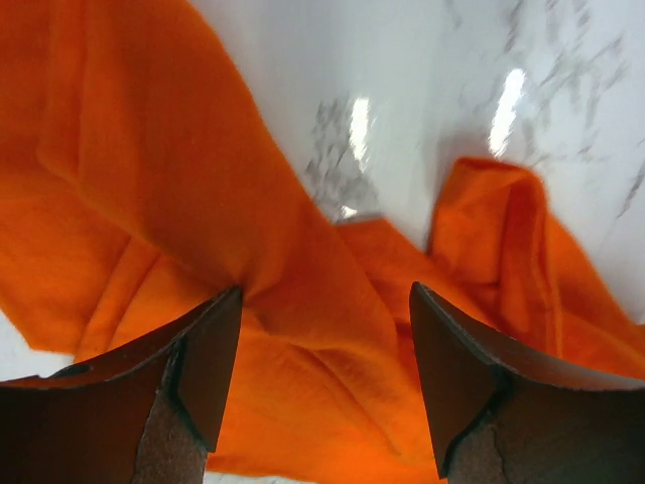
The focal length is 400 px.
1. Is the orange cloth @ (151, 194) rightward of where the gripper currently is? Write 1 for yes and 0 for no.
0
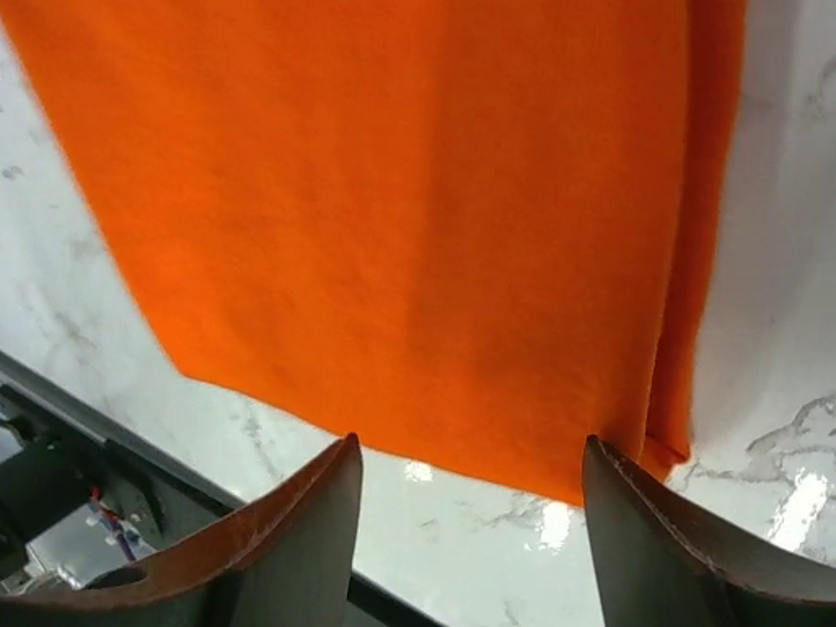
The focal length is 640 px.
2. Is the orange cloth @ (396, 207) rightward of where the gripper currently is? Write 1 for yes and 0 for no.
0
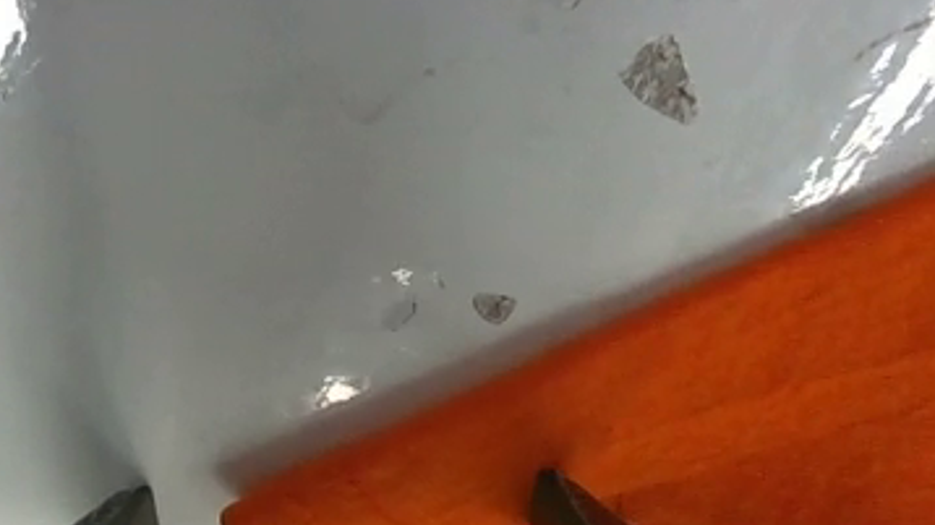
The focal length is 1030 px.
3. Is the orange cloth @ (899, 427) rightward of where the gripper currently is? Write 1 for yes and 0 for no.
1
